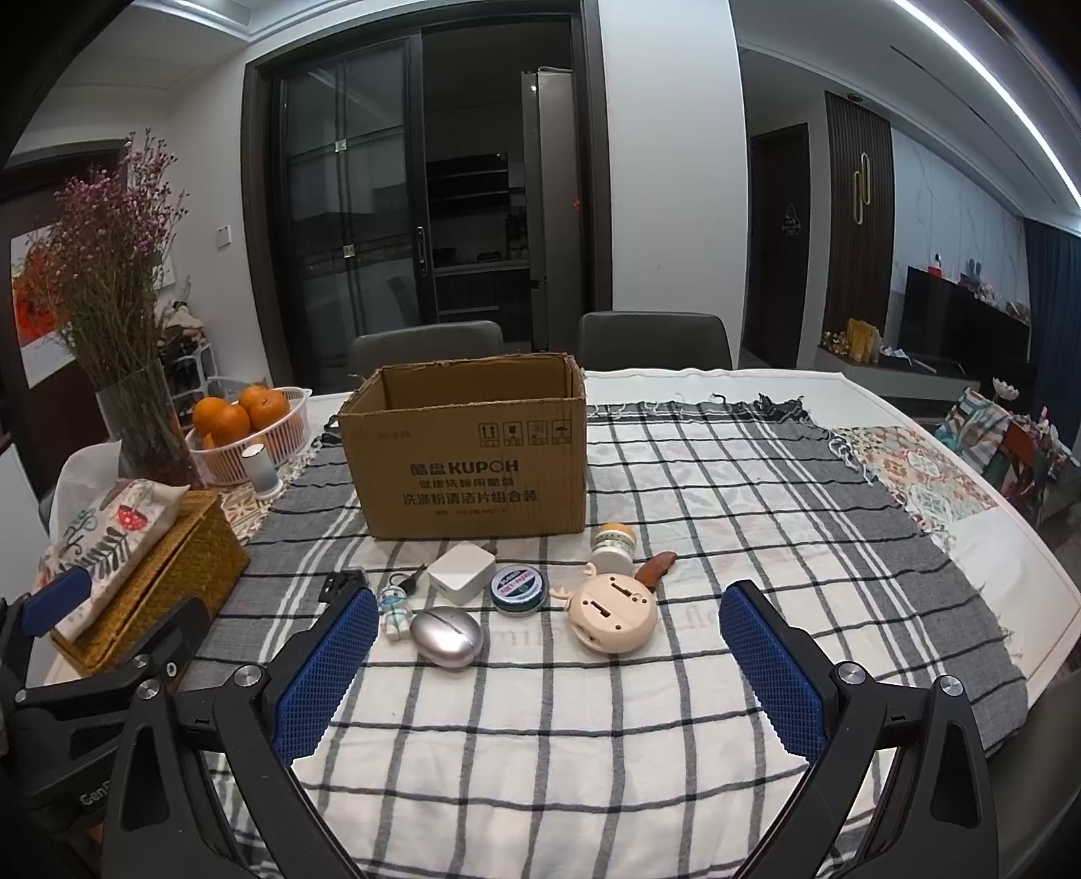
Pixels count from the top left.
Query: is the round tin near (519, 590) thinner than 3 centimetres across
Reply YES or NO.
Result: NO
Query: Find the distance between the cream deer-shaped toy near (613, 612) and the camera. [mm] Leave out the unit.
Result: 298
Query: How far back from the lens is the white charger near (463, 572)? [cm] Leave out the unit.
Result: 35.5
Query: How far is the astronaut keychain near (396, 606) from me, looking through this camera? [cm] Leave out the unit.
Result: 32.3
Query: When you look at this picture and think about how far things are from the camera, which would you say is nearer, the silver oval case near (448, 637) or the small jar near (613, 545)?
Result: silver oval case
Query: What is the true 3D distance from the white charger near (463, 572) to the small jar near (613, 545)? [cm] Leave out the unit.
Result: 13.4
